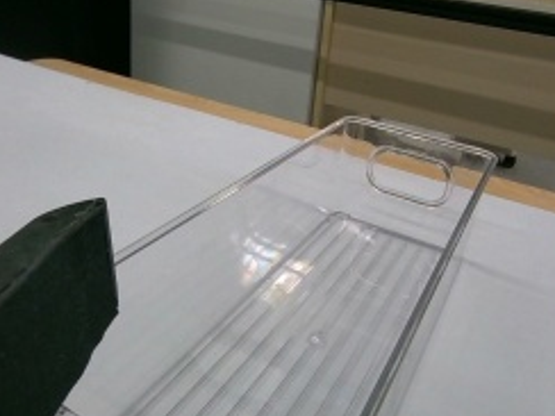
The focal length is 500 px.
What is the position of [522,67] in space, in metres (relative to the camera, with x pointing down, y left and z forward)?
(-0.366, -0.634, 1.234)

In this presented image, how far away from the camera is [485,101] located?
131.9 centimetres

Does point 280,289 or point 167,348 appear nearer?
point 167,348

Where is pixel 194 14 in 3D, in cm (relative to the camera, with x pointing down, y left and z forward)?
(-64.8, 27.6, 163.4)

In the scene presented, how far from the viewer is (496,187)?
0.466 meters

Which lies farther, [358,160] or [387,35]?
[387,35]

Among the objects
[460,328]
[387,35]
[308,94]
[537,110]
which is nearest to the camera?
[460,328]

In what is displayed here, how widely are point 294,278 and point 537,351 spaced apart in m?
0.131

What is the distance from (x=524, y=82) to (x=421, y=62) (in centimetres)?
27.5

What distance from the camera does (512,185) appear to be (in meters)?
0.474

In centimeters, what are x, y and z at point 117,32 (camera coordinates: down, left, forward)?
(-58.4, 53.1, 163.5)

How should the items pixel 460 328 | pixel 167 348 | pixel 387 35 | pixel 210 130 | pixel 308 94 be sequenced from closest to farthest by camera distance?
pixel 167 348, pixel 460 328, pixel 210 130, pixel 387 35, pixel 308 94

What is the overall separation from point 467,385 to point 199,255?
134 millimetres

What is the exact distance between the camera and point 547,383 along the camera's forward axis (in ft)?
0.748

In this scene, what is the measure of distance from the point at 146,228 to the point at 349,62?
1.273m

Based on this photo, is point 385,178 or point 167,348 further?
point 385,178

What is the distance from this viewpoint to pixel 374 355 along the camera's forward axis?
0.777 ft

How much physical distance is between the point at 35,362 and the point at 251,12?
5.227 ft

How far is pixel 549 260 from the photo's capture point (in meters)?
0.323

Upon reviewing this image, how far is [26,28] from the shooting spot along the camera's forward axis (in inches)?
55.47

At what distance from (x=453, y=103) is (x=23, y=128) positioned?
1.193m

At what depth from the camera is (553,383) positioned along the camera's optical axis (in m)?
0.228

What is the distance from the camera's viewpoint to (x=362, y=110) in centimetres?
151.7
